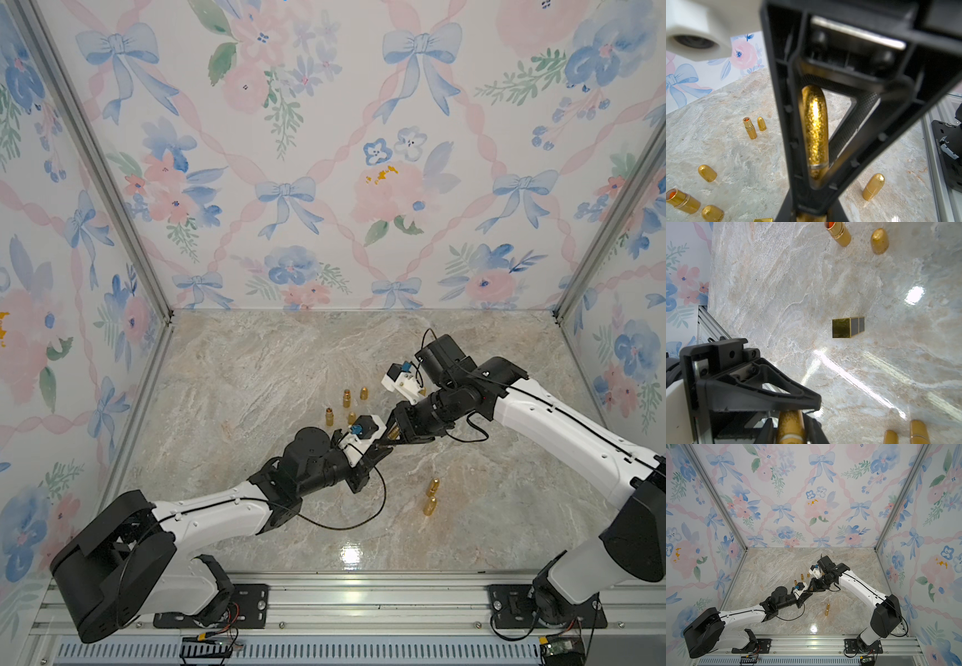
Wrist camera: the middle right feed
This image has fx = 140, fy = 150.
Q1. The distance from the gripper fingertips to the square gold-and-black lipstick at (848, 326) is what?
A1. 4.6 inches in a straight line.

